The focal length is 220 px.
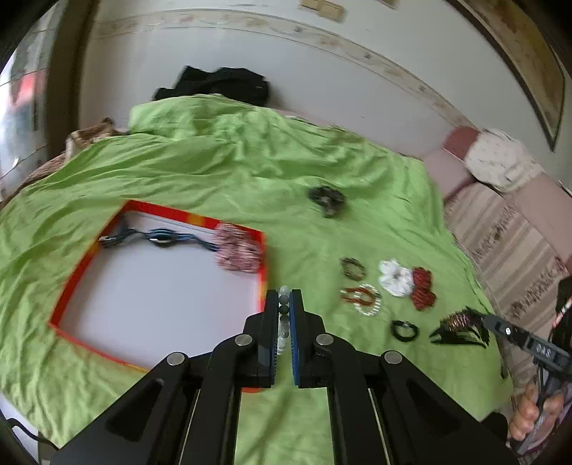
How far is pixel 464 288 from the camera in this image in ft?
1.587

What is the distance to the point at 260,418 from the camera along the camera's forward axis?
17.1cm

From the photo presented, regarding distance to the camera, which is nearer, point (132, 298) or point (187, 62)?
point (132, 298)

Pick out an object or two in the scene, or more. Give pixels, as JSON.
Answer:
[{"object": "red tray", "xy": [85, 264]}, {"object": "bead string", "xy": [284, 315]}]

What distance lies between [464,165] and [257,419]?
1.093 m

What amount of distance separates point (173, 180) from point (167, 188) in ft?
0.118

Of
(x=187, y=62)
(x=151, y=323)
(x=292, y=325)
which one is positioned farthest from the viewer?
(x=187, y=62)

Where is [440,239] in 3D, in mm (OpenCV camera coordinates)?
(546, 3, 627)

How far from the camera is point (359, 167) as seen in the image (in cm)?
63.6

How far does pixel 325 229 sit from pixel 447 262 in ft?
1.415

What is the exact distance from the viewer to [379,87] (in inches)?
28.08

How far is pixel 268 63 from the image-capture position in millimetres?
661

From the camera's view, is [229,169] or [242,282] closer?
[242,282]

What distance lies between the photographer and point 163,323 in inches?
8.96

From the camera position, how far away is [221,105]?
567mm

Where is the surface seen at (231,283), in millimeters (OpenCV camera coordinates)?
(-78, 66, 314)

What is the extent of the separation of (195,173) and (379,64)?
856mm

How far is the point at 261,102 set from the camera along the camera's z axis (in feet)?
2.205
